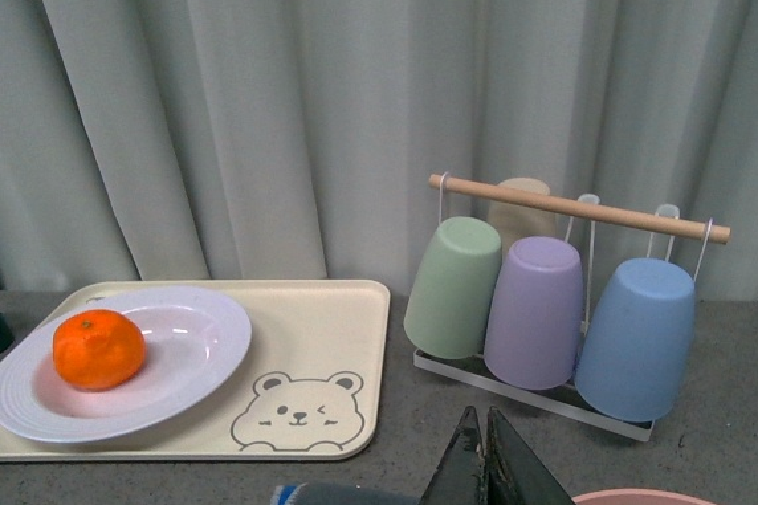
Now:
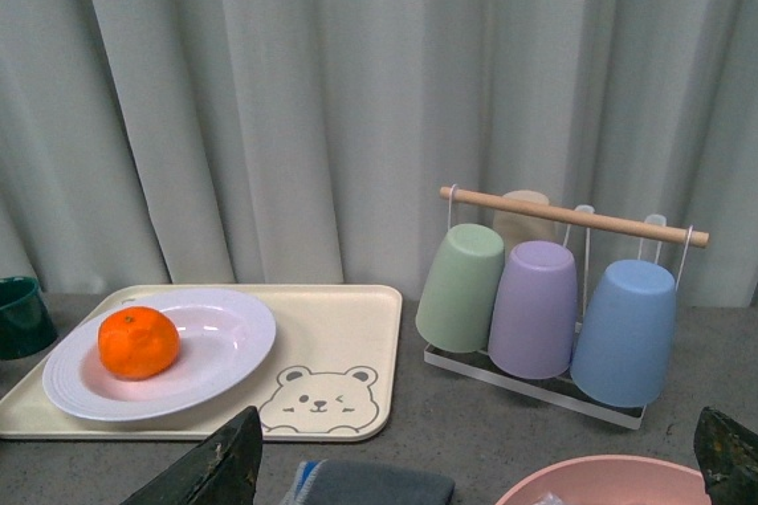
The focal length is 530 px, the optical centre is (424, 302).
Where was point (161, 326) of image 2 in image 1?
[122, 332]
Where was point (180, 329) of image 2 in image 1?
[146, 332]
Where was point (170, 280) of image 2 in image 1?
[138, 275]
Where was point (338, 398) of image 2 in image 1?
[320, 409]
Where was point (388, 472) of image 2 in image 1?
[374, 498]
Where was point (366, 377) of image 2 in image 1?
[350, 384]
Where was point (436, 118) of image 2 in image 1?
[425, 98]
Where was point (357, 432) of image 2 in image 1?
[340, 449]
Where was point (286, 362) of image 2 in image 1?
[264, 368]
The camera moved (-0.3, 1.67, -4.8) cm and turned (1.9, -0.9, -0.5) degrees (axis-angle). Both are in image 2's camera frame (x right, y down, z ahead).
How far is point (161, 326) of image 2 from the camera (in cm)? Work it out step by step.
Match in image 1: (122, 332)
Lens distortion: small
With the camera's turn undone = (122, 332) rotated by (-1.9, 0.9, 0.5) degrees = (132, 347)
Shift in x = 132 - 161 = -29 px
Pixels from centre = 132 - 424 = -292 px
Depth = (focal length · move right - pixels from centre · move ahead) / shift = (530 · (-0.3) - (-292) · (-4.8)) / (-29) = (-159 - 1401.6) / (-29) = -1560.6 / (-29) = 53.8 cm
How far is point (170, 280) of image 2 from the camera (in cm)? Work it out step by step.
Match in image 1: (138, 275)
Lens distortion: small
With the camera's turn undone = (138, 275) rotated by (-1.9, 0.9, 0.5) degrees = (149, 290)
Shift in x = 149 - 170 = -21 px
Pixels from centre = 149 - 424 = -275 px
Depth = (focal length · move right - pixels from centre · move ahead) / shift = (530 · (-0.3) - (-275) · (-4.8)) / (-21) = (-159 - 1320) / (-21) = -1479 / (-21) = 70.4 cm
